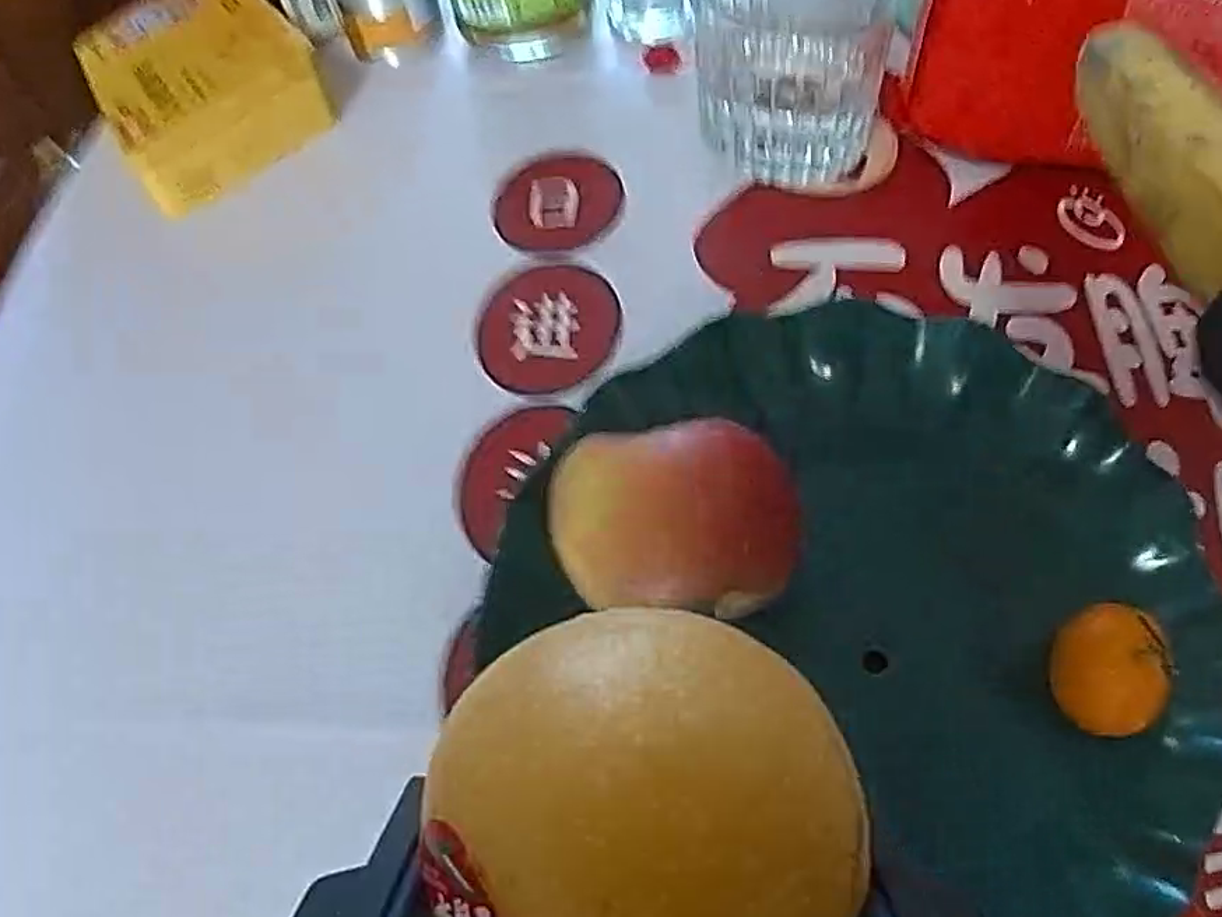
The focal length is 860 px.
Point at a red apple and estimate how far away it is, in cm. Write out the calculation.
Pixel: (671, 516)
Endpoints: (548, 517), (800, 517)
Size in pixels = 800 − 548 = 252 px
True size ≈ 6.8 cm
Distance = focal length × true size / size in pixels = 860 × 6.8 / 252 = 23.2 cm
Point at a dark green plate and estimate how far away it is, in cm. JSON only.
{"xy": [966, 531], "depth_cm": 26.5}
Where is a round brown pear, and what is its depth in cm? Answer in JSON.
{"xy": [643, 826], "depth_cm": 7.7}
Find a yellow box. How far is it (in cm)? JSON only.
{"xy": [204, 84], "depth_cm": 32.2}
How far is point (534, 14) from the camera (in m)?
0.347
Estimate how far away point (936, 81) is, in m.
0.301
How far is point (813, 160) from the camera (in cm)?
32.5
